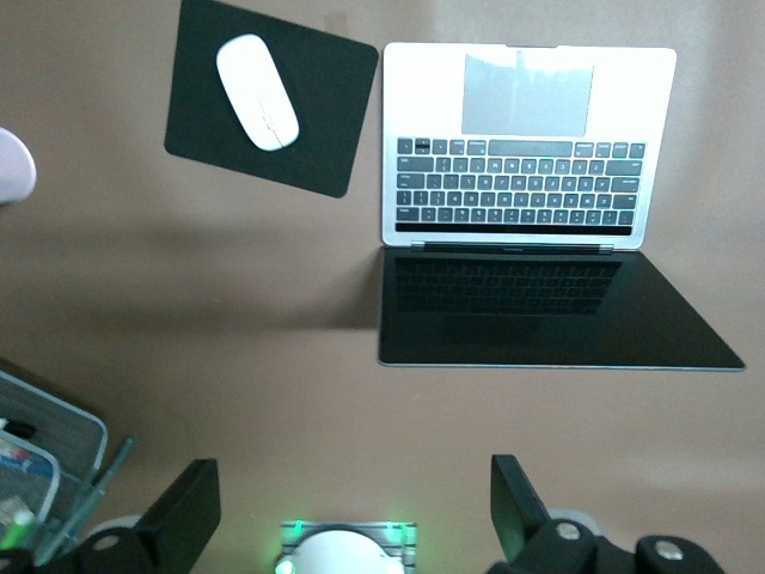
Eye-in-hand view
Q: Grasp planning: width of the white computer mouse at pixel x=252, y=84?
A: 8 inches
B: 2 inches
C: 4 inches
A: B
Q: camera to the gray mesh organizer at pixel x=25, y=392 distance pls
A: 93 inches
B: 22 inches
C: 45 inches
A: B
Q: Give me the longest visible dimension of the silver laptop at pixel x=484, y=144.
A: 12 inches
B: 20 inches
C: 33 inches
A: A
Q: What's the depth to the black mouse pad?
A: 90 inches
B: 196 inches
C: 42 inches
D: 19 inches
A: D
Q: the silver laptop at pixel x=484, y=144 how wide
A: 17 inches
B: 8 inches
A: B
